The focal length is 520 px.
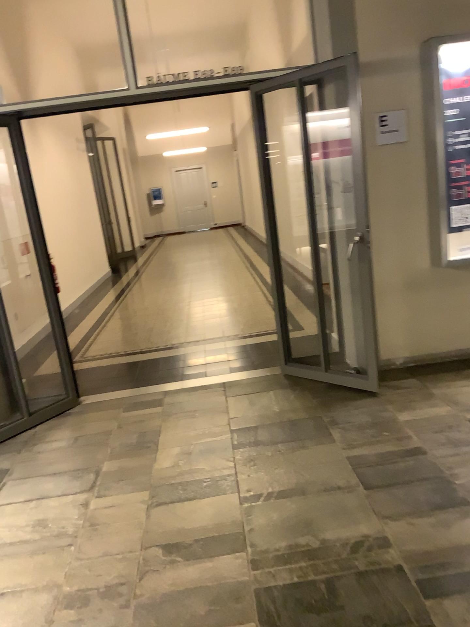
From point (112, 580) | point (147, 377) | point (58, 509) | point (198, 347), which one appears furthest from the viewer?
point (198, 347)

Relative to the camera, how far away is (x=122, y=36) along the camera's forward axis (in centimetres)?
354

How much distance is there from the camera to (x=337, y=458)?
109 inches

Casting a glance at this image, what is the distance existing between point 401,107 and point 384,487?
2.50 m

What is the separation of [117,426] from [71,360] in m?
1.18

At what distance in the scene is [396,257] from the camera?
377cm

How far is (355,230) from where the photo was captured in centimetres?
355

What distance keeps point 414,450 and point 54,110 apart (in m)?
3.19

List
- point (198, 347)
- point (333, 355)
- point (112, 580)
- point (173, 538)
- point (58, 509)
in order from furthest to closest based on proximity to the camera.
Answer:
point (198, 347) → point (333, 355) → point (58, 509) → point (173, 538) → point (112, 580)

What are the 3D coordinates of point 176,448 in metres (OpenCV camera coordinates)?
(-0.34, 0.84, 3.10)

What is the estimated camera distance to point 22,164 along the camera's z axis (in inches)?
141

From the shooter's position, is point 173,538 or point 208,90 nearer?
point 173,538

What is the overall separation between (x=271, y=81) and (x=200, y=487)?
2.70m

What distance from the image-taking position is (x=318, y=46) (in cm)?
356

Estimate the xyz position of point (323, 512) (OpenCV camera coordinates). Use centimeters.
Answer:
(40, 92, 234)

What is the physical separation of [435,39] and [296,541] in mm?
3180

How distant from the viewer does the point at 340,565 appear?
2016mm

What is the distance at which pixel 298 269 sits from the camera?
4609mm

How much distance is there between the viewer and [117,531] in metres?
2.40

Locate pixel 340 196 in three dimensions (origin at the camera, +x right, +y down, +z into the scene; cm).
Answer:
(77, -80, 376)

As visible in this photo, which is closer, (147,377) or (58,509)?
(58,509)

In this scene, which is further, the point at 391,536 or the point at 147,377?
the point at 147,377

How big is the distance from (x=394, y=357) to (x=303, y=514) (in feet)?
6.25
